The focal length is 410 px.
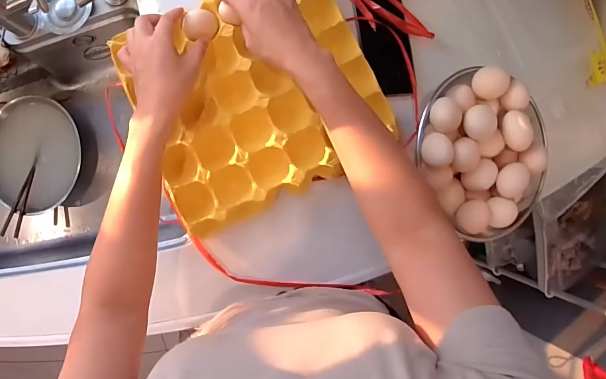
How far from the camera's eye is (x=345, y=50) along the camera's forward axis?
1.635 ft

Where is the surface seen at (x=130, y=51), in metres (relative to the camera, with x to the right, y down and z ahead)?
(-0.192, -0.154, 0.410)

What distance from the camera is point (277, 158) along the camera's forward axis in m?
0.494

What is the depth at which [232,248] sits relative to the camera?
52.1cm

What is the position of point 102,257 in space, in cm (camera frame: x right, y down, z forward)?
(-19.1, 7.4, 36.4)

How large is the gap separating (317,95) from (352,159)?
0.073 meters

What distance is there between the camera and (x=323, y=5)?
493 millimetres

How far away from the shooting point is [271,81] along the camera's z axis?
517 millimetres

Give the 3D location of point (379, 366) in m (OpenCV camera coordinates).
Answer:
(0.058, 0.122, 0.261)

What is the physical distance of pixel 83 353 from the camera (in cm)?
30.6

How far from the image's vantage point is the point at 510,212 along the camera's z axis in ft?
1.615

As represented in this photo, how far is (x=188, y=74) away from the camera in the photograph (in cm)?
41.1

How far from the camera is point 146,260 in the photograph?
1.302 ft
